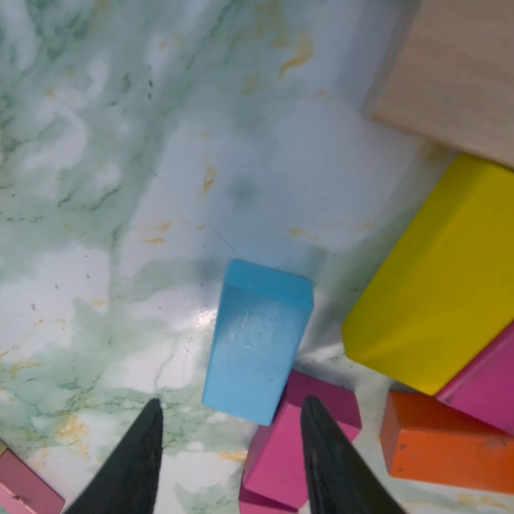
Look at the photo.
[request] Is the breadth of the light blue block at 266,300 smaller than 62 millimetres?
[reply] yes
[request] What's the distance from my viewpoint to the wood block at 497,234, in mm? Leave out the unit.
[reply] 67
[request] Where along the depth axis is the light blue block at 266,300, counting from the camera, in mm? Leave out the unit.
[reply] 87
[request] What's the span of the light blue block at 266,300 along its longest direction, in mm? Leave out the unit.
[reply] 56
